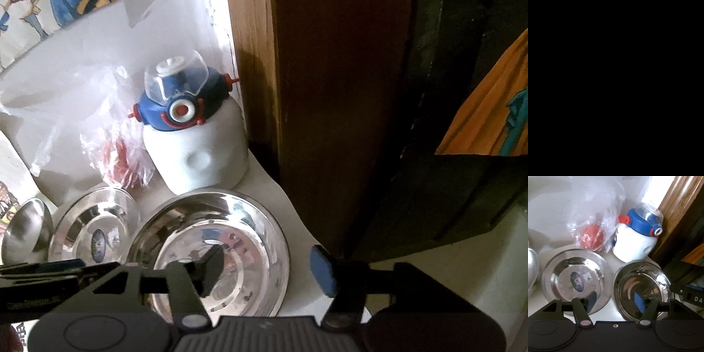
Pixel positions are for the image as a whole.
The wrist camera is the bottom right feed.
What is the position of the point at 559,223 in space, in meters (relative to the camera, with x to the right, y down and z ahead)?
(-0.136, -0.099, 0.205)

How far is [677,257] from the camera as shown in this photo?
1.649 feet

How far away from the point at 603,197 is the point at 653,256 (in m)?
0.256

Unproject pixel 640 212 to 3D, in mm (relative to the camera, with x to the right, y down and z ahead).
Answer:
(54, -116, 200)

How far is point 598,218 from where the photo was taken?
22.1 centimetres

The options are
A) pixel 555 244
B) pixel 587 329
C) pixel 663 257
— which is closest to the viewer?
pixel 587 329

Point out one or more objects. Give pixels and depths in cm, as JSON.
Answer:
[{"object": "steel bowl", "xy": [643, 291], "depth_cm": 23.5}]

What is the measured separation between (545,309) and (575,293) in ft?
0.447

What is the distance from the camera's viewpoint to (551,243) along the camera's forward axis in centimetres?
22.9

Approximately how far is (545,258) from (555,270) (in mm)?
62

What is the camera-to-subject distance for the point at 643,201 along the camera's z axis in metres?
0.288

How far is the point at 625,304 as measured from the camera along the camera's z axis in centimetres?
20.3

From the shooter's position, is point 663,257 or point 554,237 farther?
point 663,257

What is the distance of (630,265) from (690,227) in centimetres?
36.2

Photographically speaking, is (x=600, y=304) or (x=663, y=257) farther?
(x=663, y=257)

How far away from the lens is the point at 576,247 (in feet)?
0.883

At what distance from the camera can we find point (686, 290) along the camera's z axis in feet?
0.438

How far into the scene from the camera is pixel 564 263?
21.8 cm
